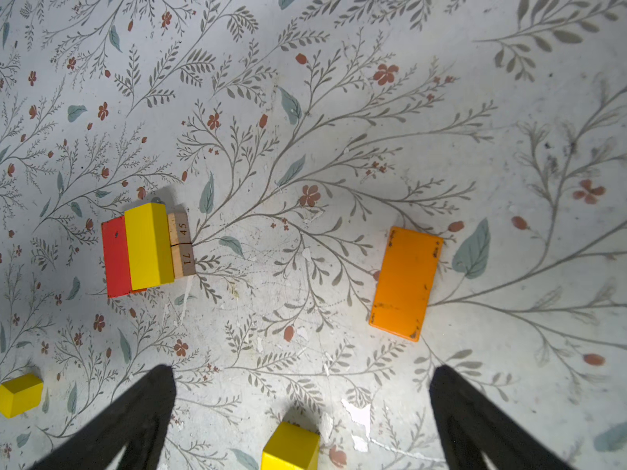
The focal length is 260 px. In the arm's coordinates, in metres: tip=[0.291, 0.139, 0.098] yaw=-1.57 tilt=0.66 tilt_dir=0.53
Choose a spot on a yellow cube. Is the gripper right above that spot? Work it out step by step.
Yellow cube: at (291, 449)
Going straight down, the gripper lands at: (348, 321)
Gap right in the image: about -0.034 m
Gap up in the image: about -0.073 m
Image right, in the arm's axes = (cos(yaw), sin(yaw)) = (cos(-1.57), sin(-1.57)) = (0.001, -1.000)
Image up, in the arm's axes = (-sin(yaw), cos(yaw)) = (1.000, 0.001)
Move = gap right * image right + gap up * image up = -0.034 * (0.001, -1.000) + (-0.073) * (1.000, 0.001) = (-0.073, 0.034) m
Target = tip + move = (0.291, 0.139) + (-0.073, 0.034) = (0.218, 0.173) m
Length of the move = sqrt((-0.073)^2 + 0.034^2) = 0.081 m
Lined up (within 0.02 m)? 0.081 >= 0.02, so no
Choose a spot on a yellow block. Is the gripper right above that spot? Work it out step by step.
Yellow block: at (148, 237)
Going straight down, the gripper lands at: (348, 321)
Gap right in the image: about -0.148 m
Gap up in the image: about 0.054 m
Image right, in the arm's axes = (cos(yaw), sin(yaw)) = (cos(-1.57), sin(-1.57)) = (0.001, -1.000)
Image up, in the arm's axes = (-sin(yaw), cos(yaw)) = (1.000, 0.001)
Move = gap right * image right + gap up * image up = -0.148 * (0.001, -1.000) + 0.054 * (1.000, 0.001) = (0.054, 0.148) m
Target = tip + move = (0.291, 0.139) + (0.054, 0.148) = (0.345, 0.287) m
Length of the move = sqrt(0.054^2 + 0.148^2) = 0.158 m
Lined up (within 0.02 m)? 0.158 >= 0.02, so no
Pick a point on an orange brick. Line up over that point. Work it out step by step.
Orange brick: at (414, 250)
Going straight down, the gripper lands at: (348, 321)
Gap right in the image: about 0.042 m
Gap up in the image: about 0.043 m
Image right, in the arm's axes = (cos(yaw), sin(yaw)) = (cos(-1.57), sin(-1.57)) = (0.001, -1.000)
Image up, in the arm's axes = (-sin(yaw), cos(yaw)) = (1.000, 0.001)
Move = gap right * image right + gap up * image up = 0.042 * (0.001, -1.000) + 0.043 * (1.000, 0.001) = (0.043, -0.042) m
Target = tip + move = (0.291, 0.139) + (0.043, -0.042) = (0.334, 0.097) m
Length of the move = sqrt(0.043^2 + (-0.042)^2) = 0.060 m
Already lined up (within 0.02 m)? 0.060 >= 0.02, so no
